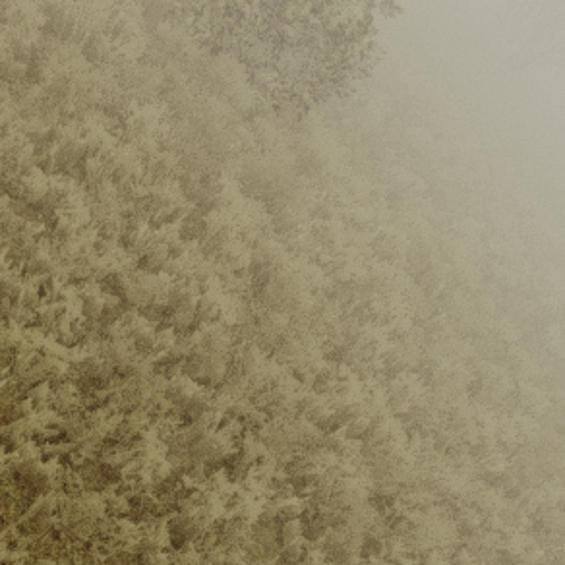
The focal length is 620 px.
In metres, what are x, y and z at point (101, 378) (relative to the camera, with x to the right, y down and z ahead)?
(-1.53, 0.81, 5.00)

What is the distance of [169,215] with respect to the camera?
6.91 metres

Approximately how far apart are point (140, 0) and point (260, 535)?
24.9ft

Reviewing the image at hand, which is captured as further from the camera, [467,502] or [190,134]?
[190,134]

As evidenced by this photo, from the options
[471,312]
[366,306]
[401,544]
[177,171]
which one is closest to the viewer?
[401,544]

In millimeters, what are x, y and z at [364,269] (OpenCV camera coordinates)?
(962, -122, 7825)

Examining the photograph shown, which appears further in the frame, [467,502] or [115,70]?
[115,70]

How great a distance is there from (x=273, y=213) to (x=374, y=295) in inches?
67.2

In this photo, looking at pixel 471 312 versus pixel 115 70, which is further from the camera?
pixel 471 312

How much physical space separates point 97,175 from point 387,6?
7.45 m

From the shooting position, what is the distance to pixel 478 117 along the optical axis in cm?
1800

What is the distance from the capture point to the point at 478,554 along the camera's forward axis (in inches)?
262

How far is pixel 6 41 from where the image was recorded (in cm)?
647

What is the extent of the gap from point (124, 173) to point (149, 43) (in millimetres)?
3249

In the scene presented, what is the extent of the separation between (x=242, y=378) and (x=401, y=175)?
679 centimetres

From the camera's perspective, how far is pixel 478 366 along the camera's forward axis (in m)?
9.30

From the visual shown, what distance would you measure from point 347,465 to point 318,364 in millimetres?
1283

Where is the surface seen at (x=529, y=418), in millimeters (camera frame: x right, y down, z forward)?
(3312, 1904, 8798)

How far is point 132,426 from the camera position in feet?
14.7

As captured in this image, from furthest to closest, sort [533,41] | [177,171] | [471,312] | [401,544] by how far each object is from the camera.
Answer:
[533,41] → [471,312] → [177,171] → [401,544]

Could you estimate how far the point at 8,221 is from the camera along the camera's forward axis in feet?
17.3

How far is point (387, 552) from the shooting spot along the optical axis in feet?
18.6

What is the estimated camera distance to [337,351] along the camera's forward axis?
7.68 meters
